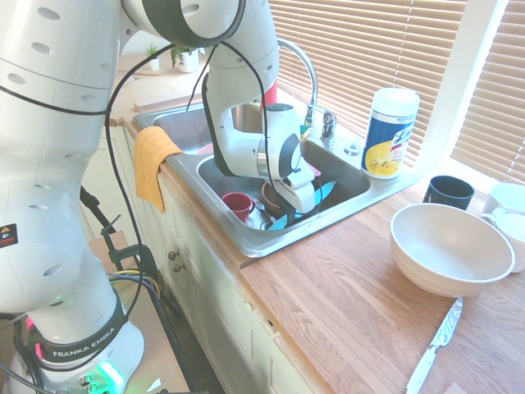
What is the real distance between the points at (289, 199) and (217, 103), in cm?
33.4
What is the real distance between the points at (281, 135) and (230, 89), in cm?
19.1
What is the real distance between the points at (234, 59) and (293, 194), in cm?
39.9
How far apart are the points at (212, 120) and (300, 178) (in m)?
0.244
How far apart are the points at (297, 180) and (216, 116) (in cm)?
23.6
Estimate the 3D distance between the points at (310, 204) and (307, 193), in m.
0.035
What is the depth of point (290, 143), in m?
0.683
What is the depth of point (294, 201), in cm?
80.8
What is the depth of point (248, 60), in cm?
48.5
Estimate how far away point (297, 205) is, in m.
0.806
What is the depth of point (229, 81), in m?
0.503
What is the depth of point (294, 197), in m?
0.803
